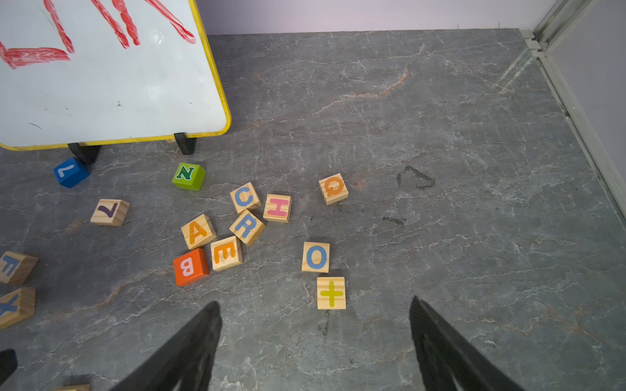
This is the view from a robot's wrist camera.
The estimated width of the green block at column 190, row 174 is 3.6 cm.
From where the picture was taken, the blue block at column 70, row 171 is about 30.4 cm away.
